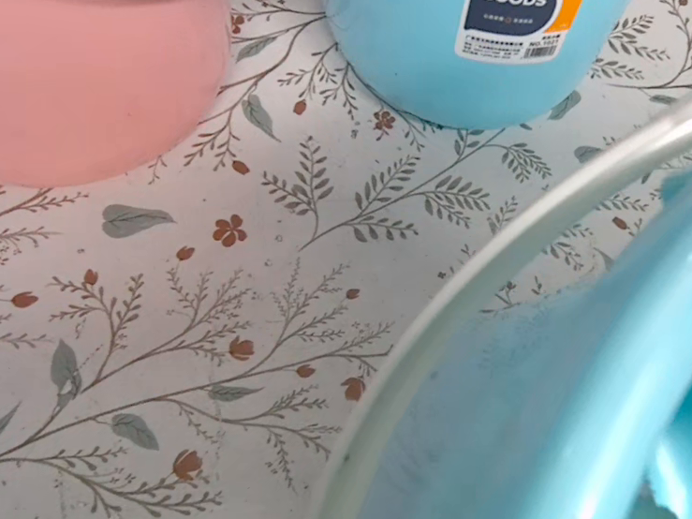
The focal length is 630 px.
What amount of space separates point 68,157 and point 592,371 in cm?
29.9

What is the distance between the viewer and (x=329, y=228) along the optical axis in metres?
0.34

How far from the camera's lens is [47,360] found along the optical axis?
0.31 metres

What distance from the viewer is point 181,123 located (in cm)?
33.9

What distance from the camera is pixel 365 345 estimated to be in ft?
1.02

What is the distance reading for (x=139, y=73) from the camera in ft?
0.94

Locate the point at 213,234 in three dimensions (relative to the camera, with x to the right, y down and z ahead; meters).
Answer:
(-0.062, -0.010, 0.338)

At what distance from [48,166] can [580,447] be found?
30.8 cm

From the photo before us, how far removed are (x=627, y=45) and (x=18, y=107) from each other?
356mm

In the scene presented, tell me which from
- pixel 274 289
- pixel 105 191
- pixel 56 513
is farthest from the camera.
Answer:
pixel 105 191

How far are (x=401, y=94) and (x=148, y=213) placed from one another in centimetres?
14.2

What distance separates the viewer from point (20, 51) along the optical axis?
25.2 cm

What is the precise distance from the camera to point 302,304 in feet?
1.05

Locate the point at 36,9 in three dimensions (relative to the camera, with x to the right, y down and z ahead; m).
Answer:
(-0.097, -0.076, 0.238)

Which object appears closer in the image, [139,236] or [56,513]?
[56,513]

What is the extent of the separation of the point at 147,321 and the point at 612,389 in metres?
0.28

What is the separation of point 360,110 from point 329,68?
1.30 inches

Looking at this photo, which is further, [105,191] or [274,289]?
[105,191]

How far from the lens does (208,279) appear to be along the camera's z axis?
0.33 meters

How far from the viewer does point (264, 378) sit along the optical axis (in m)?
0.30

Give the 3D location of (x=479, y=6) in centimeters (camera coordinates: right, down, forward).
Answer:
(6.1, -10.3, 27.6)

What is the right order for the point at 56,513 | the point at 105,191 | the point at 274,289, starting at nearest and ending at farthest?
the point at 56,513 < the point at 274,289 < the point at 105,191
